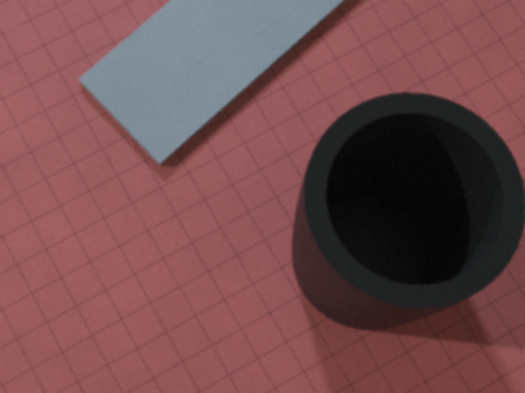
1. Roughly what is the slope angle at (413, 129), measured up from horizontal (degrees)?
88
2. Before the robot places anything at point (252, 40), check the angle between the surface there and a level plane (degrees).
0
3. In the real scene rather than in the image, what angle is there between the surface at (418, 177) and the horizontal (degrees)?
86
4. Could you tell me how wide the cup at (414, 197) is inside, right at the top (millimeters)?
39
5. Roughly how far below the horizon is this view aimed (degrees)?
76
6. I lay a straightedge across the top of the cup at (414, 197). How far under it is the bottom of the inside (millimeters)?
64
